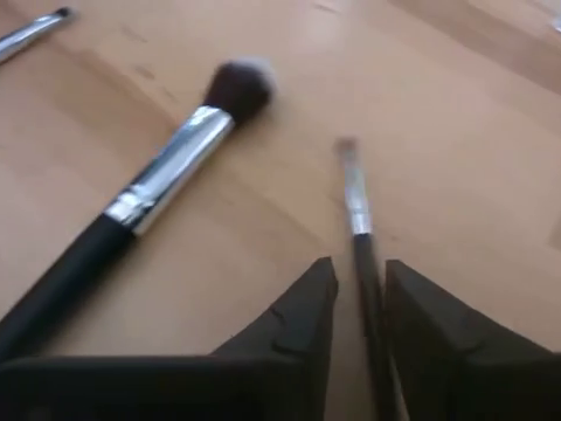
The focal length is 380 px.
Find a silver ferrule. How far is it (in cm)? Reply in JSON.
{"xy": [134, 208], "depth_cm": 9.6}
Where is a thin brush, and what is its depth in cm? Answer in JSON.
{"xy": [355, 198], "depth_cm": 10.8}
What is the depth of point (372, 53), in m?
0.132
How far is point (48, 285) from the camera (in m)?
0.087
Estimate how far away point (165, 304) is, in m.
0.093
